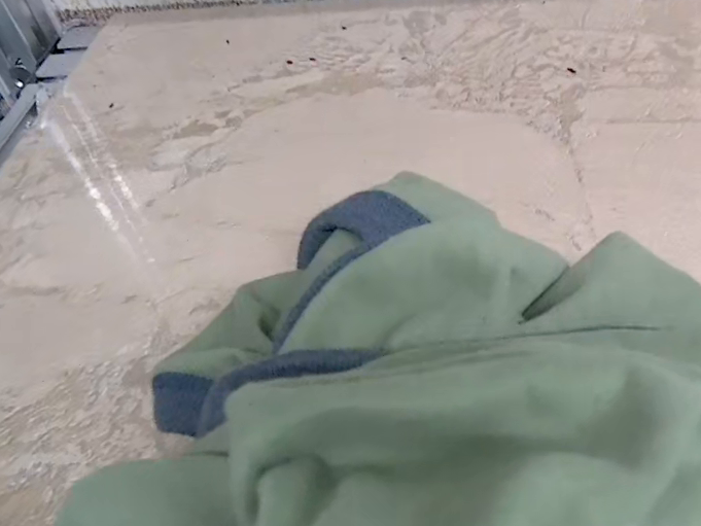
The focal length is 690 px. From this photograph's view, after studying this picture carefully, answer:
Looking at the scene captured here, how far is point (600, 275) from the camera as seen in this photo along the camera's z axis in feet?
0.63

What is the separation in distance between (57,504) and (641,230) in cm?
20.8

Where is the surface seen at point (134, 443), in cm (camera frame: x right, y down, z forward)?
(-6.5, 5.3, 22.7)

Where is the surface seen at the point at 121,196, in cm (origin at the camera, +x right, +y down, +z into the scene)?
(-9.2, -2.4, 32.2)

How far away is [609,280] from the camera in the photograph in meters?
0.19

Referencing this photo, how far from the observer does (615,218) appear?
25.0cm

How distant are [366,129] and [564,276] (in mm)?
148

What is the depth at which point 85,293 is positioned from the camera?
284 millimetres

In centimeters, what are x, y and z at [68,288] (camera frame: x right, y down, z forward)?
(-10.2, 1.1, 28.7)

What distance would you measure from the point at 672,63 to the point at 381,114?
137 mm

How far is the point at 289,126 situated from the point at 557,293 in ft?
0.59

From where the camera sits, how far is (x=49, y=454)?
0.765 ft

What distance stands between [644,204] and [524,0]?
16.7cm

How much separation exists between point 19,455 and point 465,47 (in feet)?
0.83

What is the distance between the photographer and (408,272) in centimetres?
18.0

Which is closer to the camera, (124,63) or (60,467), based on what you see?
(60,467)

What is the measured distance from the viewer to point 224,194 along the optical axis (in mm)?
309

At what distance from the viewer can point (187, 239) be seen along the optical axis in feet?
0.96

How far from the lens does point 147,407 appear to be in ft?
0.78
